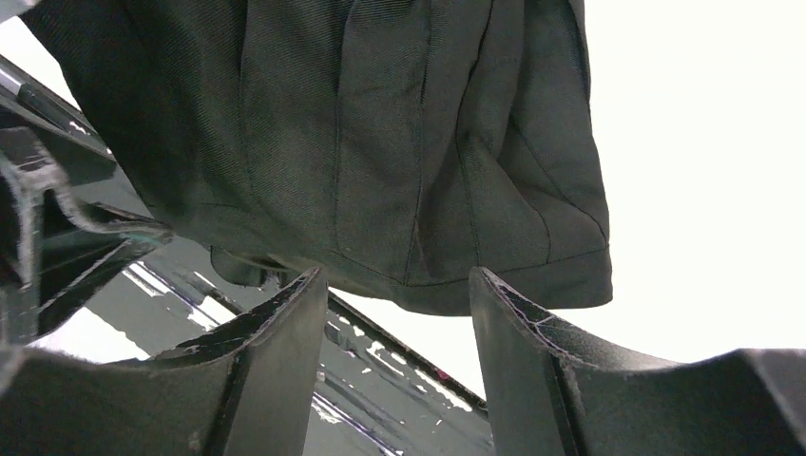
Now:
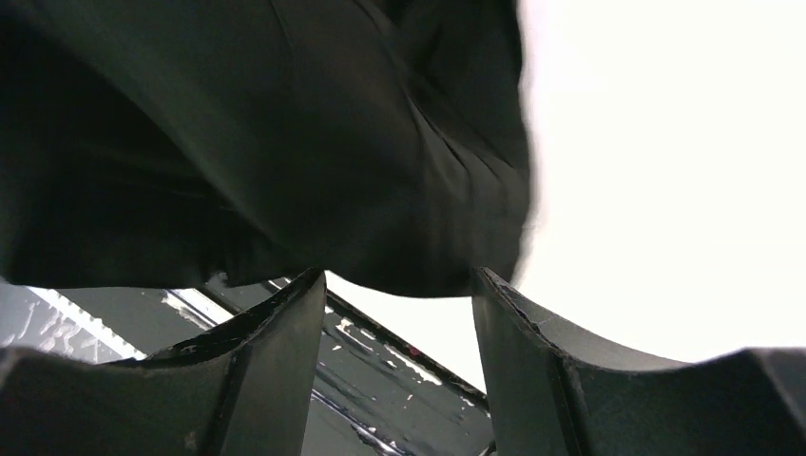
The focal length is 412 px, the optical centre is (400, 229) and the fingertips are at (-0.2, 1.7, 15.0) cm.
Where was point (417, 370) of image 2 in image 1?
[448, 396]
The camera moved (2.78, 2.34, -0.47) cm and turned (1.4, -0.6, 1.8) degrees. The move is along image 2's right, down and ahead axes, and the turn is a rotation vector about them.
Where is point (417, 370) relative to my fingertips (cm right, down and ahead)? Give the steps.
Match in image 1: (448, 396)
Lens distortion: small
With the camera's turn undone = (448, 396) rotated by (-1.4, 0.6, -1.8) degrees = (458, 406)
Shift in x = 458 − 417 = 41 px
Pixels from centre = 458 − 400 = 58 px
Depth = (focal length × move right − pixels from centre × move ahead) ÷ shift = (412 × 2.78 − 58 × (-0.47)) ÷ 41 = (1145.36 − (-27.26)) ÷ 41 = 1172.62 ÷ 41 = 28.6 cm
Right of the camera = (x − centre x) × depth ÷ focal length = (417 − 400) × 28.6 ÷ 412 = 1.2 cm
Down from the camera = (y − centre y) × depth ÷ focal length = (370 − 229) × 28.6 ÷ 412 = 9.8 cm
Offset = (right, down, depth) − fingertips = (1.2, 9.8, 28.6) − (-0.2, 1.7, 15.0) = (1.4, 8.1, 13.6) cm
Is that point where the fingertips would close? no
